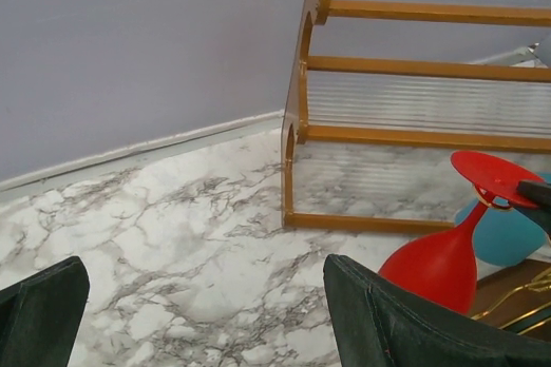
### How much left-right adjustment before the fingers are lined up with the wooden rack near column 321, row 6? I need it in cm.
10.1cm to the right.

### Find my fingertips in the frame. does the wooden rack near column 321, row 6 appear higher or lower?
The wooden rack near column 321, row 6 is higher in the frame.

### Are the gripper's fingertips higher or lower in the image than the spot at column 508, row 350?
In the image, the gripper's fingertips appear higher than the spot at column 508, row 350.

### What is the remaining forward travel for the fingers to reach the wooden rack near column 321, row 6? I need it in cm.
About 31.7cm, forward only.

